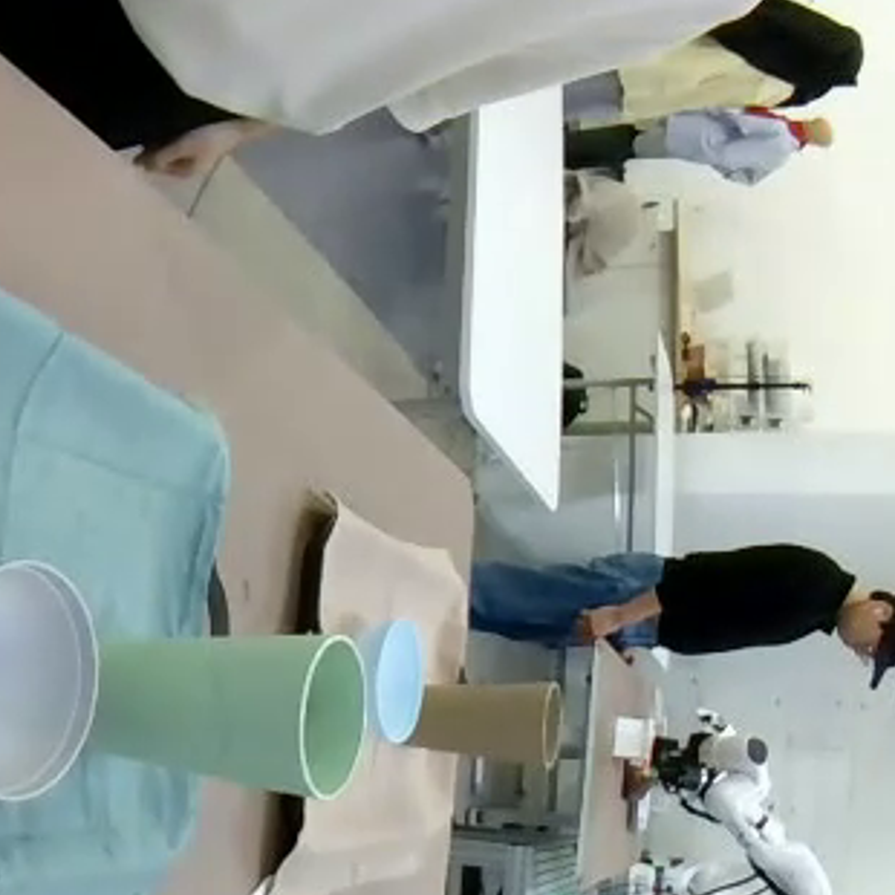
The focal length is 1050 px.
I need the width of the tan tumbler. 7.4 cm.
Could you tell me how far apart the tan tumbler at <480, 720> and the white bowl at <4, 645> really are? 60.3 cm.
Depth to the white bowl at <4, 645>, please. 55.4 cm.
